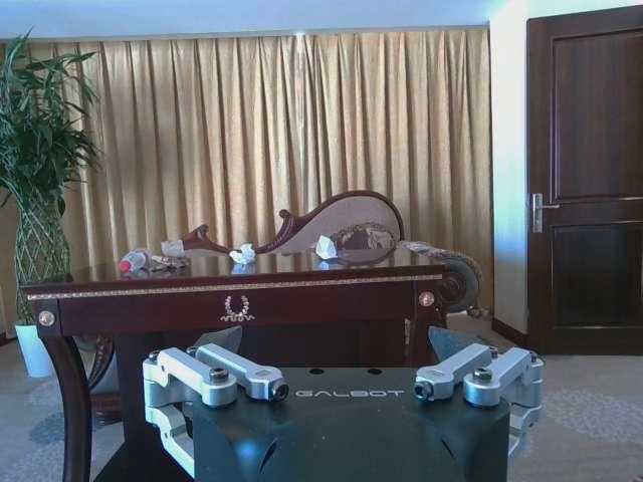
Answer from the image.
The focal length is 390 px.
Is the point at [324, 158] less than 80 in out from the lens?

no

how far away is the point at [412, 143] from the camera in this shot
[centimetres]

~327 cm

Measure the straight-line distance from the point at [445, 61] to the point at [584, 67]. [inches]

~46 in

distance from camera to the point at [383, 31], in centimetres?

~316 cm

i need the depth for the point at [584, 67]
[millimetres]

~2247 mm

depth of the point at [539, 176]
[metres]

~2.35 m

